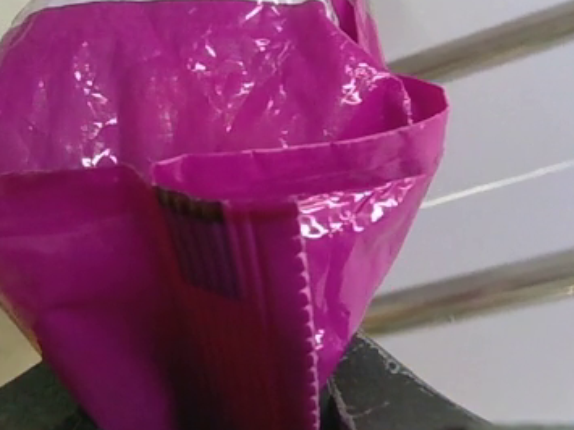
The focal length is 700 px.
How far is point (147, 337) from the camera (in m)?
0.068
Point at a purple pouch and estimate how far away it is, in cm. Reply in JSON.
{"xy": [168, 173], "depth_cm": 6.1}
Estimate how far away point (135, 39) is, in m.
0.079
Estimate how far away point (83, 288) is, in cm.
6.5
